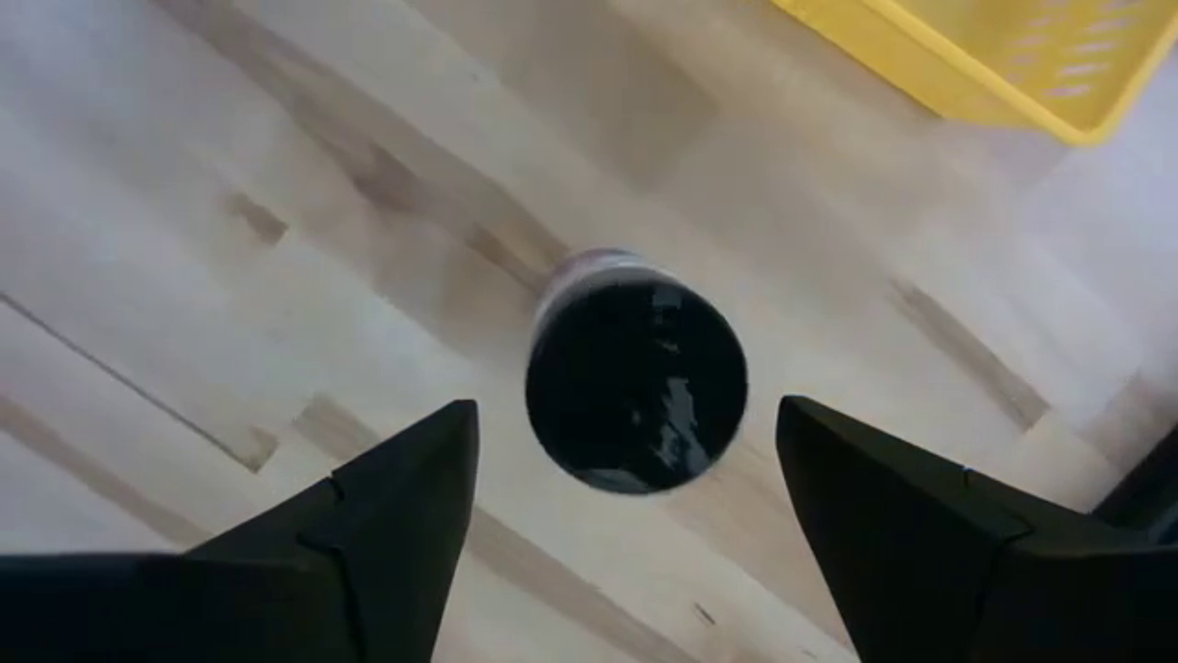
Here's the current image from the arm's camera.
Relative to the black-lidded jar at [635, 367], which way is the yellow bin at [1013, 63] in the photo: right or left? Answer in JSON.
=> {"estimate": "right"}
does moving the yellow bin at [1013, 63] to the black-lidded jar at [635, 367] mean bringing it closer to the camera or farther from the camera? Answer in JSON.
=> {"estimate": "closer"}
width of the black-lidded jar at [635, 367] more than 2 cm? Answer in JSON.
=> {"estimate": true}
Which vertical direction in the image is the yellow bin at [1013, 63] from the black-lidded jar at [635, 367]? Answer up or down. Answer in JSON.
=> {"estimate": "up"}
